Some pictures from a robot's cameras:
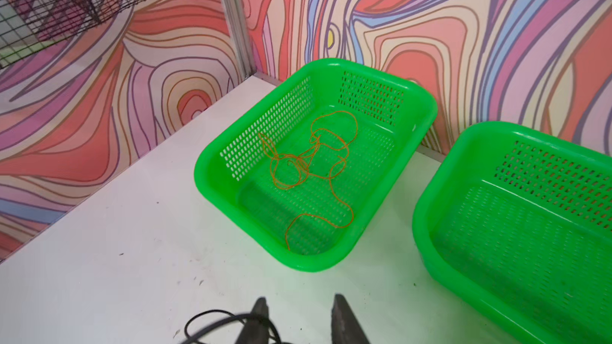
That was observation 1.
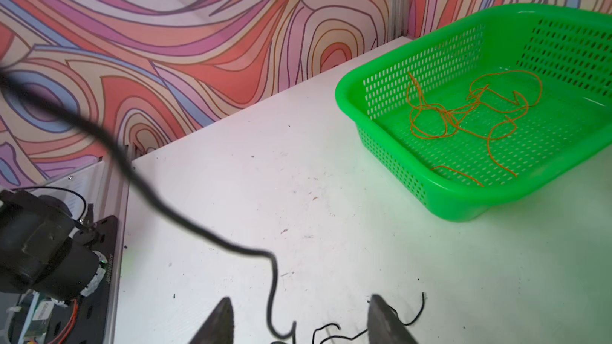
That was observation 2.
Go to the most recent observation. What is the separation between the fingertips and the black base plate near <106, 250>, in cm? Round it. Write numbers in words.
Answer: Forty-one centimetres
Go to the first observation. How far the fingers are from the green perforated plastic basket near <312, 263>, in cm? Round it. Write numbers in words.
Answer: Twenty centimetres
